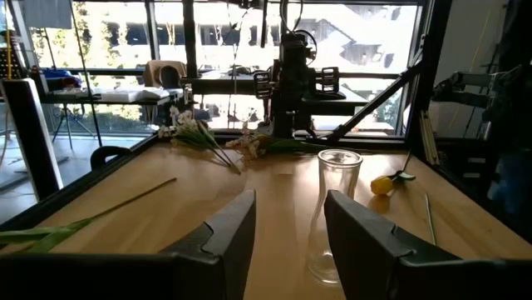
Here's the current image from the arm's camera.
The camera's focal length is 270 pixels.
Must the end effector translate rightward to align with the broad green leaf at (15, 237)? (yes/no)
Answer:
No
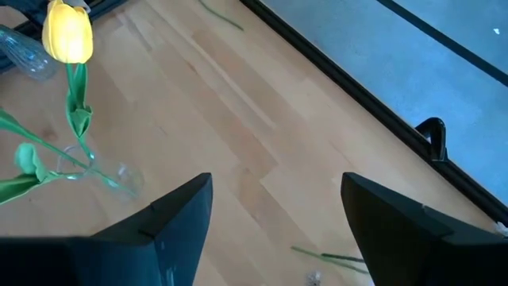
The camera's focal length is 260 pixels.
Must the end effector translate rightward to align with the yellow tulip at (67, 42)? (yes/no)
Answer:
No
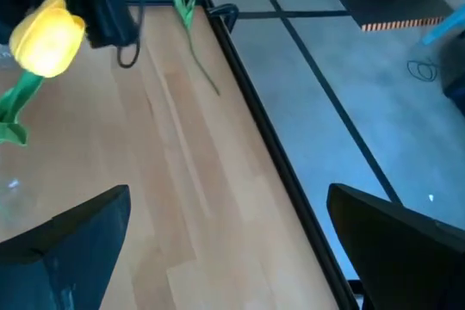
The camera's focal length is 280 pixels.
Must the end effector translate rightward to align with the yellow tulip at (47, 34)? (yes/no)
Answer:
No
